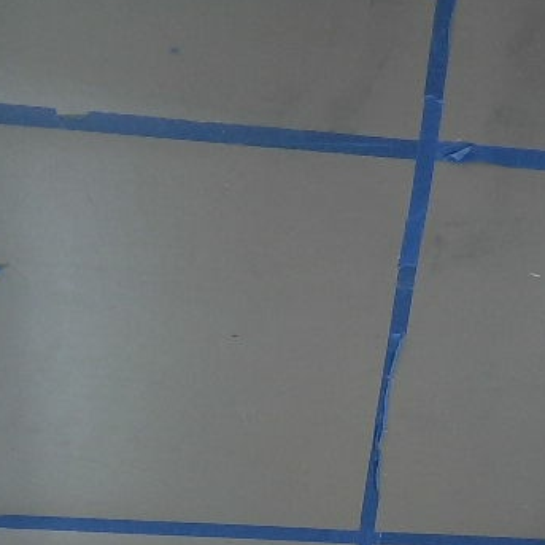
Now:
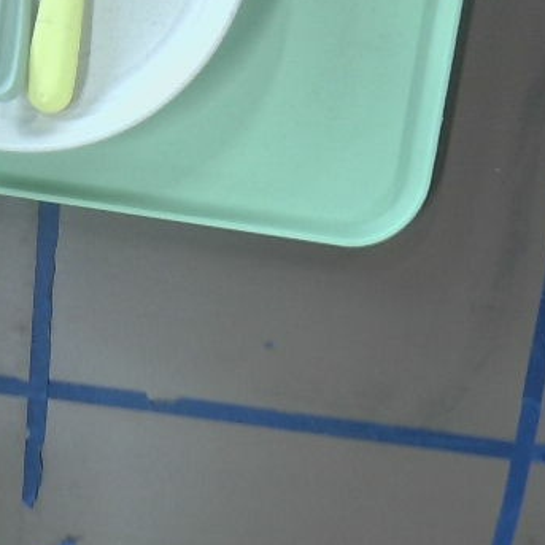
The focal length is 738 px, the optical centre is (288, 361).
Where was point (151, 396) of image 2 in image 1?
[60, 112]
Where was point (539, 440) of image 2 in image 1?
[442, 138]
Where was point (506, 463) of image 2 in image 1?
[411, 163]
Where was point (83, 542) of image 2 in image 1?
[9, 268]
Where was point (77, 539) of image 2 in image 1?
[2, 266]
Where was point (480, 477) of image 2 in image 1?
[389, 179]
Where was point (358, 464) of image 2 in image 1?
[271, 173]
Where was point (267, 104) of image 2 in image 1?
out of view
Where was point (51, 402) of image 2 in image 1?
out of view
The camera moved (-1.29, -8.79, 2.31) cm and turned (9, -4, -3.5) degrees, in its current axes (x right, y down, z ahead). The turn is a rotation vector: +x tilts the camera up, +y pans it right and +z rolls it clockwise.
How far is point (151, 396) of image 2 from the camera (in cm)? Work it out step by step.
In image 1: (60, 112)
Lens distortion: small
With the camera's turn undone = (60, 112) rotated by (-9, 4, 3.5) degrees = (134, 228)
Shift in y = 228 - 396 = -168 px
Pixels from centre = 228 - 361 = -133 px
Depth = (focal length * move down - pixels from centre * move ahead) / shift = (738 * (-8.79) - (-133) * 2.31) / (-168) = (-6487.02 - (-307.23)) / (-168) = -6179.79 / (-168) = 36.8 cm
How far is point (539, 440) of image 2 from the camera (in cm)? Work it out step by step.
In image 1: (442, 138)
Lens distortion: small
With the camera's turn undone = (442, 138) rotated by (-9, 4, 3.5) degrees = (500, 268)
Shift in y = 268 - 440 = -172 px
Pixels from centre = 268 - 361 = -93 px
Depth = (focal length * move down - pixels from centre * move ahead) / shift = (738 * (-8.79) - (-93) * 2.31) / (-172) = (-6487.02 - (-214.83)) / (-172) = -6272.19 / (-172) = 36.5 cm
